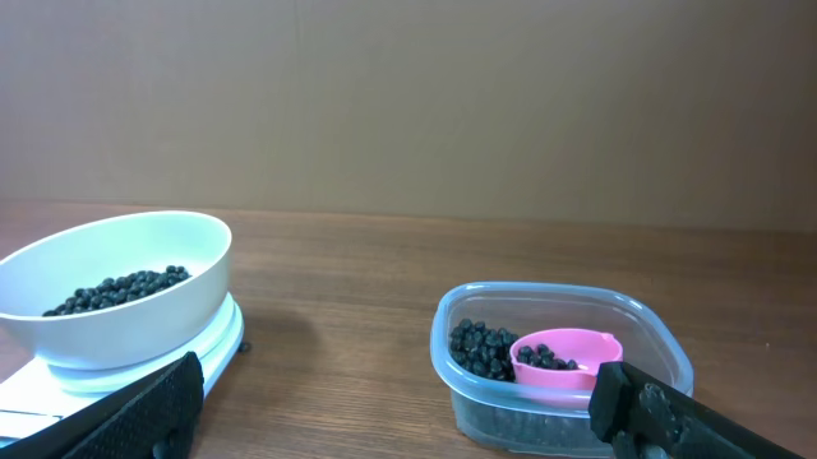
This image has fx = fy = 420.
I need the approach-axis distance from the fingertips to the bowl at (128, 318). Say it as you would aloud.
Fourteen centimetres
I need the approach-axis distance from the fingertips to the tub at (576, 421). Say it as you would aloud.
Ten centimetres
I need the approach-axis distance from the fingertips to the scale at (225, 338). Say it as you would aloud.
Twenty-one centimetres
